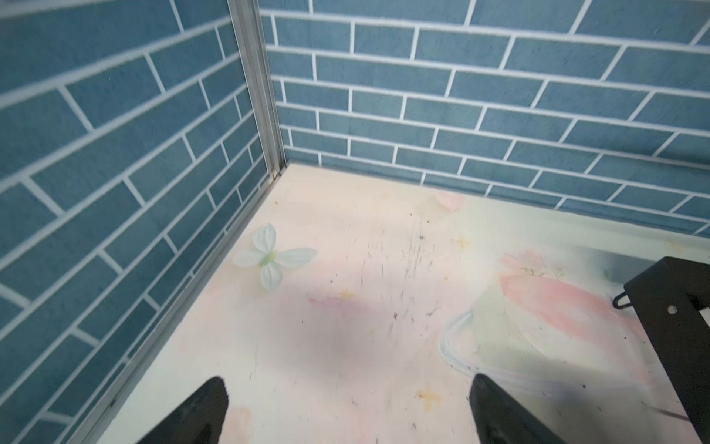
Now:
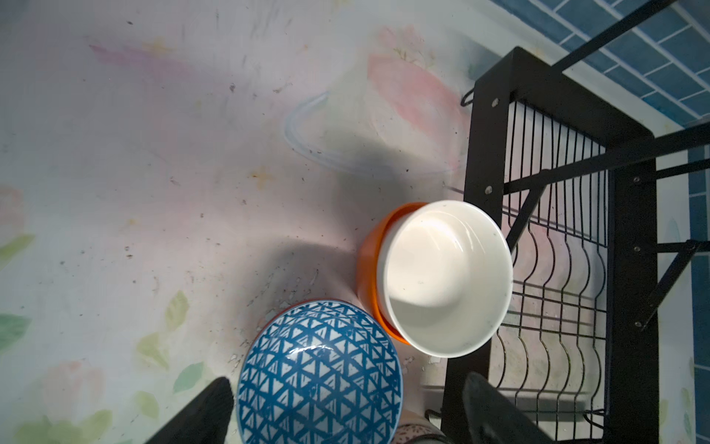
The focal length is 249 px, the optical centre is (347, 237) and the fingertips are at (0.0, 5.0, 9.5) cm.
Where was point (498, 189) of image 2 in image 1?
out of view
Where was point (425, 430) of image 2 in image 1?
out of view
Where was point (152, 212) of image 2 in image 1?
[336, 436]
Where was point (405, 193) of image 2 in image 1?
[594, 417]
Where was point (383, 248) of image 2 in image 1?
out of view
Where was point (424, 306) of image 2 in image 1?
out of view
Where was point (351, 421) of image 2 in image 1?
out of view
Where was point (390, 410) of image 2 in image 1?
out of view
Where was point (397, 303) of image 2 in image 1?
out of view
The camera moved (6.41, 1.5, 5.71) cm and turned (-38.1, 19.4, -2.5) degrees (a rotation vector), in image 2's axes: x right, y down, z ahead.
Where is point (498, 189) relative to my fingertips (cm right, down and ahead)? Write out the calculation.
Same point in image 1: out of view, so can't triangulate
Depth: about 25.0 cm
Right of the camera: about 15.3 cm
Down from the camera: about -4.5 cm
Offset = (right, down, depth) - fingertips = (15.3, -4.5, 25.0) - (0.0, 5.0, 9.5) = (15.3, -9.5, 15.5) cm
Would the fingertips close on that exact spot? no
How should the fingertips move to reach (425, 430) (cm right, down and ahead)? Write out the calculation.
Same point in image 1: out of view, so can't triangulate
Depth: about 19.6 cm
Right of the camera: about 6.2 cm
Down from the camera: about 14.2 cm
Offset = (right, down, depth) - fingertips = (6.2, 14.2, 19.6) - (0.0, 5.0, 9.5) = (6.2, 9.2, 10.1) cm
Would the fingertips close on that exact spot? no
